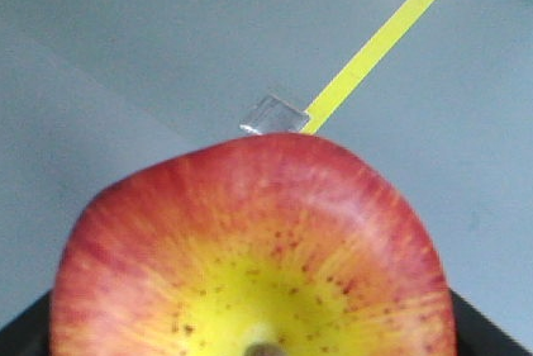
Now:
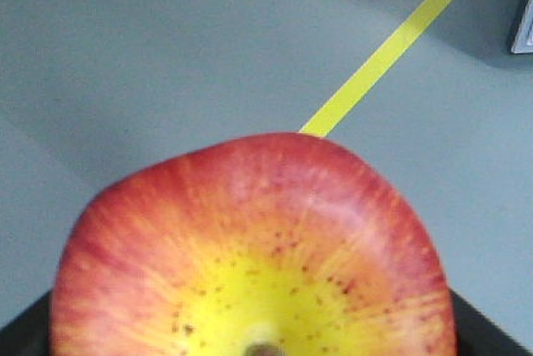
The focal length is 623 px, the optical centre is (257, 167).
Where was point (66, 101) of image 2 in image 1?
[121, 44]
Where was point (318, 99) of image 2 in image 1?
[366, 33]
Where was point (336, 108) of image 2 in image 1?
[384, 40]
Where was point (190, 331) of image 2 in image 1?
moved
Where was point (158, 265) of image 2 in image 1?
moved
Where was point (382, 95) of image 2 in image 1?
[428, 27]
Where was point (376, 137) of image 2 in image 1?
[425, 65]
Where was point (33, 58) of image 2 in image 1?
[85, 6]
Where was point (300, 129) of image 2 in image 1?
[351, 60]
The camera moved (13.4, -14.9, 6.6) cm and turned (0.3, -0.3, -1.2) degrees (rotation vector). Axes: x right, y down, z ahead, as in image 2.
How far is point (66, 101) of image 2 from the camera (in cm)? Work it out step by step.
In image 1: (121, 44)
Lens distortion: small
Corrected for the turn = (121, 44) rotated by (-0.3, 0.3, 1.2) degrees = (127, 45)
Parallax in x = 127 - 66 = 61 px
Pixels from centre = 127 - 257 = -130 px
Depth = (focal length × move right - pixels from centre × move ahead) / parallax = (623 × 13.4 - (-130) × 6.6) / 61 = (8348.2 - (-858)) / 61 = 9206.2 / 61 = 150.9 cm
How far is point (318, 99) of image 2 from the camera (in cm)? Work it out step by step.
In image 1: (366, 33)
Lens distortion: small
Corrected for the turn = (366, 33) rotated by (-0.3, 0.3, 1.2) degrees = (372, 39)
Parallax in y = 39 - 99 = -60 px
Pixels from centre = 39 - 167 = -128 px
Depth = (focal length × move down - pixels from centre × move ahead) / parallax = (623 × (-14.9) - (-128) × 6.6) / (-60) = (-9282.7 - (-844.8)) / (-60) = -8437.9 / (-60) = 140.6 cm
